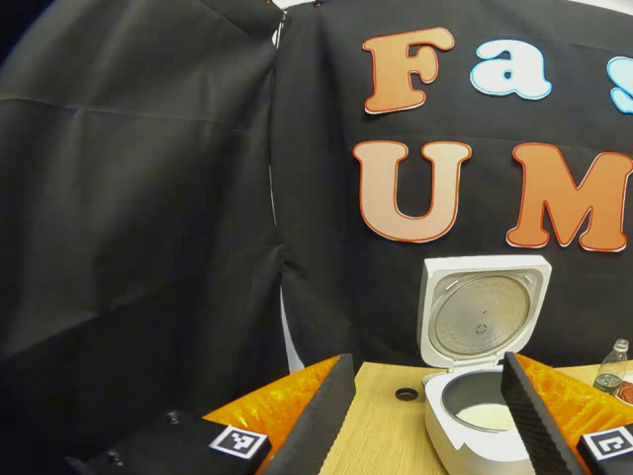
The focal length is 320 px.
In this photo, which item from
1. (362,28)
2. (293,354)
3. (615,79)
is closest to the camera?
(615,79)

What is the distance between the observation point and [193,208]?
75.5 centimetres

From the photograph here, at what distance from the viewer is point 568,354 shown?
2.120 feet

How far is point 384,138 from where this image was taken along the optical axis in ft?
2.77

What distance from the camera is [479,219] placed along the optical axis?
74.0 centimetres

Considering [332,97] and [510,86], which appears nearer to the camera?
[510,86]

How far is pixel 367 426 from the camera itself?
1.795ft

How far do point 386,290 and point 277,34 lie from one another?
43.18 inches

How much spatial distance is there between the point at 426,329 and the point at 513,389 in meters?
0.40

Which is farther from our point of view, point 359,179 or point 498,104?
point 359,179

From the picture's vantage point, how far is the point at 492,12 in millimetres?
634

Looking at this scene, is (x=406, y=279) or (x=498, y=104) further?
(x=406, y=279)

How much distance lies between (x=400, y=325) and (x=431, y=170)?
0.53 m

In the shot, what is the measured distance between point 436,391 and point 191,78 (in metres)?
0.95

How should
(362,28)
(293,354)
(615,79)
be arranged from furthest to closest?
(293,354)
(362,28)
(615,79)

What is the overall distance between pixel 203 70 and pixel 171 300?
64.3cm

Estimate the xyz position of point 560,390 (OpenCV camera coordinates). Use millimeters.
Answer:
(84, 69, 79)

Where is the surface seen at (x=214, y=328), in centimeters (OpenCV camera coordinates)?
(-29.3, 26.7, 79.9)

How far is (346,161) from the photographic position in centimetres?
92.4

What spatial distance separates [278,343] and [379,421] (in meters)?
0.55

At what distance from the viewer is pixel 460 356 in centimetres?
50.3

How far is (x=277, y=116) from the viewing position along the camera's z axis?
0.99 metres

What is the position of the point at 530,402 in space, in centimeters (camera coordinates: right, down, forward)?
(7.0, 7.1, 8.0)
